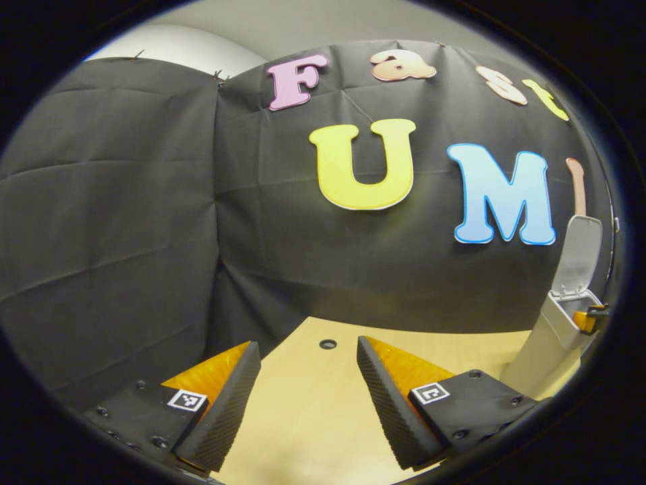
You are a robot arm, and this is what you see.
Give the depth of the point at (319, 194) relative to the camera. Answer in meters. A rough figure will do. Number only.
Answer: 0.74
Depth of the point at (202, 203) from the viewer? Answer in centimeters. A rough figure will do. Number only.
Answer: 86
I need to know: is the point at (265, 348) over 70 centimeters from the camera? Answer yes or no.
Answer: Yes
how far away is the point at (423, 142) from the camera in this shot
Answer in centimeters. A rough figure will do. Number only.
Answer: 58
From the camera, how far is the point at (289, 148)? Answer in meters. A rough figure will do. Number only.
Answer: 0.75
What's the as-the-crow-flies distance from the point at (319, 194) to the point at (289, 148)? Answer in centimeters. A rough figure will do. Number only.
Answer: 25
